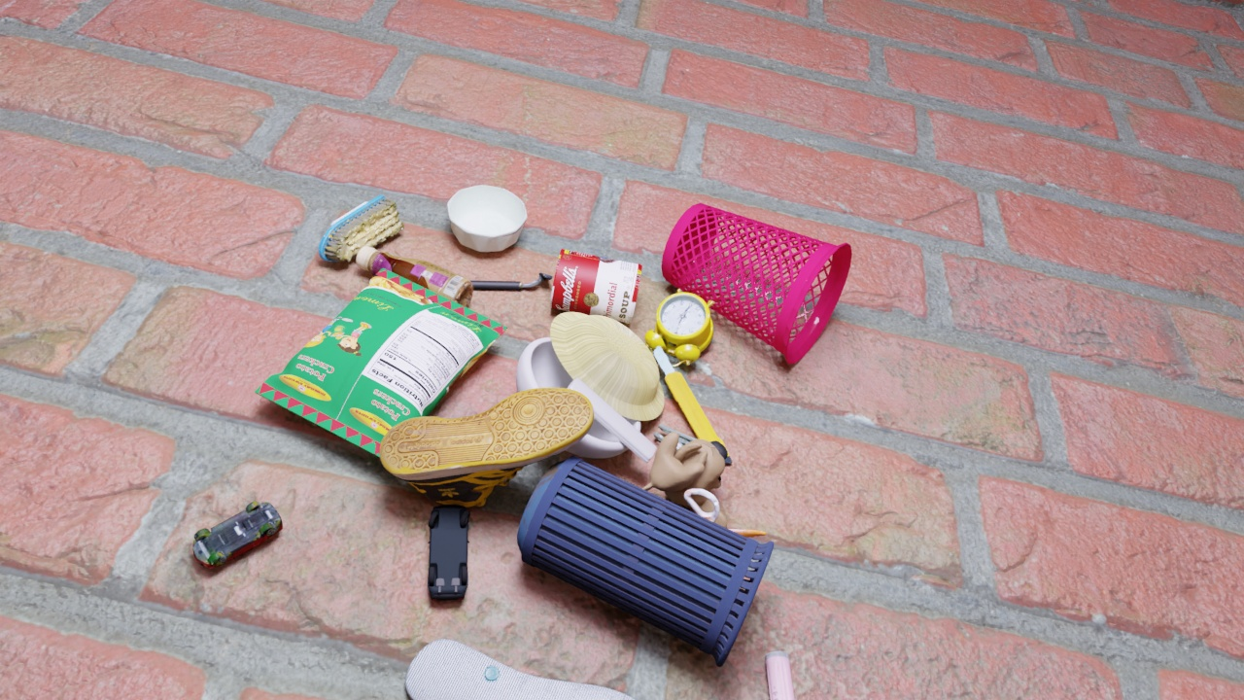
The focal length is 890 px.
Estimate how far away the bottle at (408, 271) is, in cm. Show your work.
Edge pixels: (356, 254), (472, 294)
Real size across the line of sight ~ 17.0 cm
Size in the image = sqrt((472 - 356)**2 + (294 - 254)**2) = 123 px
Distance from the camera = focal length * real size / size in the image = 890 * 17.0 / 123 = 123.0 cm
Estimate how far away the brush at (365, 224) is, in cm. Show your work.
Edge pixels: (318, 253), (397, 208)
Real size across the line of sight ~ 13.0 cm
Size in the image = sqrt((397 - 318)**2 + (253 - 208)**2) = 91 px
Distance from the camera = focal length * real size / size in the image = 890 * 13.0 / 91 = 127.1 cm
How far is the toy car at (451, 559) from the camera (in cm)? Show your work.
Edge pixels: (449, 505), (446, 600)
Real size across the line of sight ~ 10.4 cm
Size in the image = sqrt((449 - 446)**2 + (600 - 505)**2) = 95 px
Distance from the camera = focal length * real size / size in the image = 890 * 10.4 / 95 = 97.4 cm
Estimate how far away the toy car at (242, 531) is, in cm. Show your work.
Edge pixels: (194, 556), (278, 512)
Real size across the line of sight ~ 10.1 cm
Size in the image = sqrt((278 - 194)**2 + (556 - 512)**2) = 95 px
Distance from the camera = focal length * real size / size in the image = 890 * 10.1 / 95 = 94.6 cm
